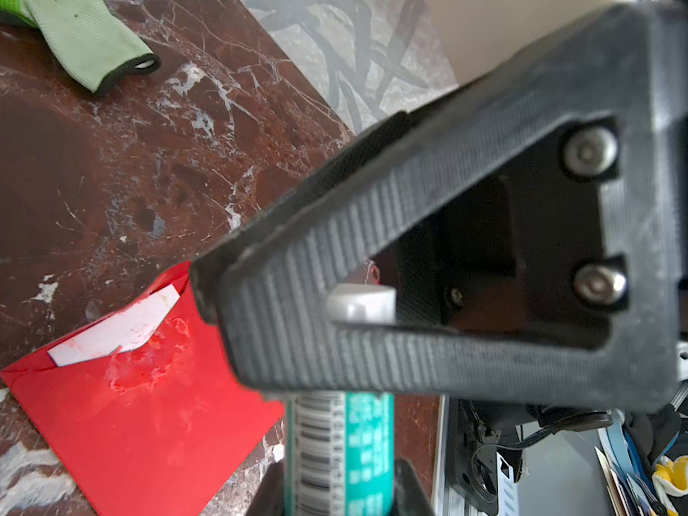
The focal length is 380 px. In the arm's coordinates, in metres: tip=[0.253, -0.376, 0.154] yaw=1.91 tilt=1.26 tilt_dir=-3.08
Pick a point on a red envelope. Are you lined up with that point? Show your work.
Red envelope: at (151, 424)
Going straight down, the gripper lands at: (341, 480)
Error right in the image ≈ -0.014 m
Error up in the image ≈ 0.045 m
Image right, in the arm's axes = (cos(yaw), sin(yaw)) = (cos(1.91), sin(1.91)) = (-0.333, 0.943)
Image up, in the arm's axes = (-sin(yaw), cos(yaw)) = (-0.943, -0.333)
Move = error right × image right + error up × image up = -0.014 × (-0.333, 0.943) + 0.045 × (-0.943, -0.333) = (-0.038, -0.028) m
Goal = tip + move = (0.253, -0.376) + (-0.038, -0.028) = (0.215, -0.404) m
Length of the move = √((-0.038)² + (-0.028)²) = 0.047 m
Lined up (within 0.02 m)? 0.047 ≥ 0.02, so no
